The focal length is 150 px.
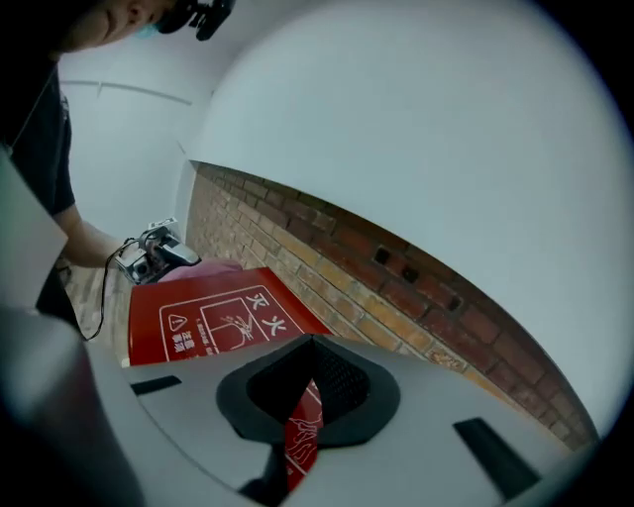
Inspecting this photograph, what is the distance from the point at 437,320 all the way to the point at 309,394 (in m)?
0.33

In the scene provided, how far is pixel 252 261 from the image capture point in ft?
2.21

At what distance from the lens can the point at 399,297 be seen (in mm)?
323

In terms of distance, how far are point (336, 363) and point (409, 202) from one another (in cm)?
21.7

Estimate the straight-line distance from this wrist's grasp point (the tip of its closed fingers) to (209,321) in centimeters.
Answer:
9.6

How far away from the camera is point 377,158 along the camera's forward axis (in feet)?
0.66

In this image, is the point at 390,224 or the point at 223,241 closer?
the point at 390,224

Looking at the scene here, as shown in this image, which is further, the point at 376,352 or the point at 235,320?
the point at 235,320

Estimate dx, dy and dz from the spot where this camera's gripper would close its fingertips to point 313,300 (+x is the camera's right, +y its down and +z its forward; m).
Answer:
(0.008, 0.070, 0.366)

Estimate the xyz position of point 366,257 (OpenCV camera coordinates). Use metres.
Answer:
(0.134, -0.010, 0.368)

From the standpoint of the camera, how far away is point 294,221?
502 millimetres

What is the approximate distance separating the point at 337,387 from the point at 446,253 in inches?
7.98

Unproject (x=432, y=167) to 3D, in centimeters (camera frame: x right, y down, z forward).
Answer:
(16.8, -13.3, 15.7)

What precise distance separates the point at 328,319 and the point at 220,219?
0.94 metres

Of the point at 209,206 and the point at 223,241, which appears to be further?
the point at 209,206

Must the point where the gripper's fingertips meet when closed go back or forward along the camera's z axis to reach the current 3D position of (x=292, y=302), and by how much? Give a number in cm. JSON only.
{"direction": "forward", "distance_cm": 8.8}

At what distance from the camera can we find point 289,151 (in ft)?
1.01

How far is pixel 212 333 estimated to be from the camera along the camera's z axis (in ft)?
0.38

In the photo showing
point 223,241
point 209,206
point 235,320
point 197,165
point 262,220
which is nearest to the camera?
point 235,320

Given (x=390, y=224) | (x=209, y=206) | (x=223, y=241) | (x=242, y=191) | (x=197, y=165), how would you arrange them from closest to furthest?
1. (x=390, y=224)
2. (x=242, y=191)
3. (x=223, y=241)
4. (x=209, y=206)
5. (x=197, y=165)

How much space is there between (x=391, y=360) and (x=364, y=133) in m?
0.32

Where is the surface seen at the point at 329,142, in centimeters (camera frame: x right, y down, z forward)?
(3.2, -23.6, 24.7)

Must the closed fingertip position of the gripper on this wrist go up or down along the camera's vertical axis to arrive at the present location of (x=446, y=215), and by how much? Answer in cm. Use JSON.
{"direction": "up", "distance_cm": 11.5}

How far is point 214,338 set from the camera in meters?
0.11

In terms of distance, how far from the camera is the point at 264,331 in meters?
0.14

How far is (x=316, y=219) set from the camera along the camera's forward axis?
449mm

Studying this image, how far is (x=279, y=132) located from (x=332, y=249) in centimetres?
36.3
